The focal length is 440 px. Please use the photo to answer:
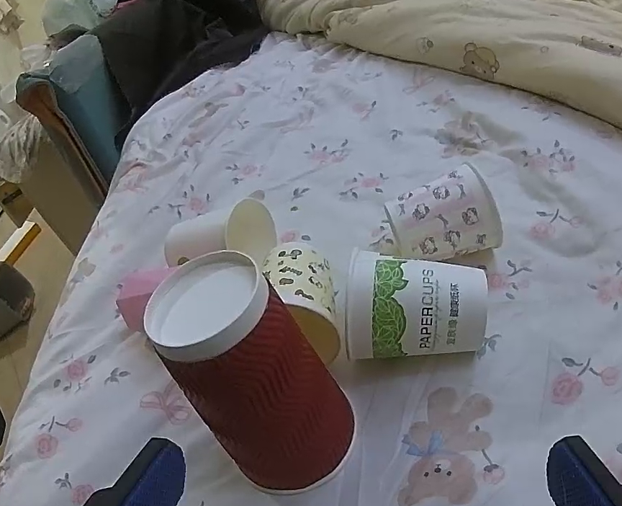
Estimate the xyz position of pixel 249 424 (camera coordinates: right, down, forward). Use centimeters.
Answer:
(-3.0, 8.0, 19.6)

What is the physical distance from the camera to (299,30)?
0.89 meters

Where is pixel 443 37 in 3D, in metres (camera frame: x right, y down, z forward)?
(0.165, -0.293, 0.525)

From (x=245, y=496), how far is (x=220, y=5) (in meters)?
1.21

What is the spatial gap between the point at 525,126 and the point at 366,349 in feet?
1.01

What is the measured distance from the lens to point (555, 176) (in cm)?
34.9

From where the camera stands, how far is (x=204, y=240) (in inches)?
13.61

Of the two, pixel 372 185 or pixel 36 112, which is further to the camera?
pixel 36 112

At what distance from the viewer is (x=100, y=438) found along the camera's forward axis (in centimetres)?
28.8

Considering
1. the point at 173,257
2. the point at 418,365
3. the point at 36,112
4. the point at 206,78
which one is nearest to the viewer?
the point at 418,365

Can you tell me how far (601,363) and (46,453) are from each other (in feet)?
1.34

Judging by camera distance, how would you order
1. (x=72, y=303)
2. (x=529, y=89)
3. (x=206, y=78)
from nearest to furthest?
(x=72, y=303)
(x=529, y=89)
(x=206, y=78)

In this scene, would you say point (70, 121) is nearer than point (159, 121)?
Yes

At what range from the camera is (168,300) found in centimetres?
20.0

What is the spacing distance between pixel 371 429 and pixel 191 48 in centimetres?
104.3

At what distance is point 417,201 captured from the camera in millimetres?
303

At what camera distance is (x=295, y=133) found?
54.4 cm

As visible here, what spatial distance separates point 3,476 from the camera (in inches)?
10.48

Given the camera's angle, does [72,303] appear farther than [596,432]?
Yes

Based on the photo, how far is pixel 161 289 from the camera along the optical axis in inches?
8.08

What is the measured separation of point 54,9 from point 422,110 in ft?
3.71

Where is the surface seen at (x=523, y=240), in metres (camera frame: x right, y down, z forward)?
(0.167, -0.014, 0.324)

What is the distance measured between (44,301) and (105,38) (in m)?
1.08
